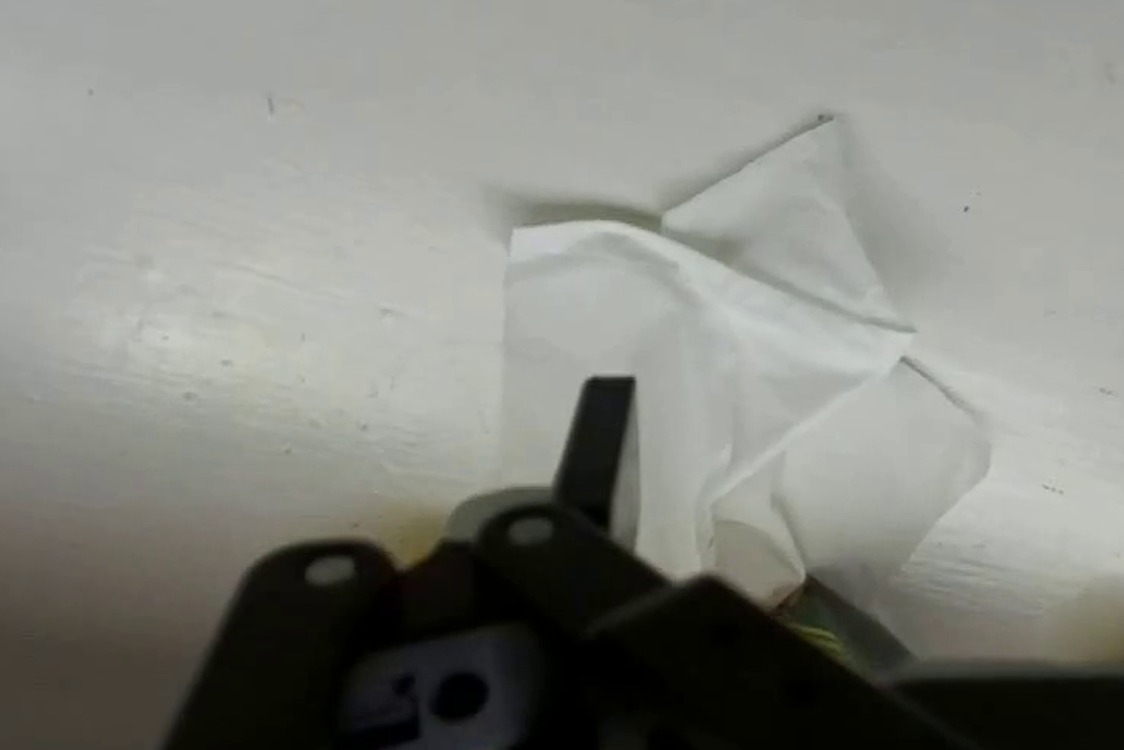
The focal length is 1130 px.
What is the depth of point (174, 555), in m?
0.34
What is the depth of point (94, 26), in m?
0.31
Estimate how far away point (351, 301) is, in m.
0.33
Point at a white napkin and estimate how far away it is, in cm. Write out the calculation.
Position in the image: (755, 387)
Endpoints: (662, 217), (792, 589)
Span in the image = sqrt((792 - 662)^2 + (589 - 217)^2) = 394 px
Physical span ≈ 12.6 cm
Distance = focal length * physical span / span in the image = 1130 * 12.6 / 394 = 36.1 cm
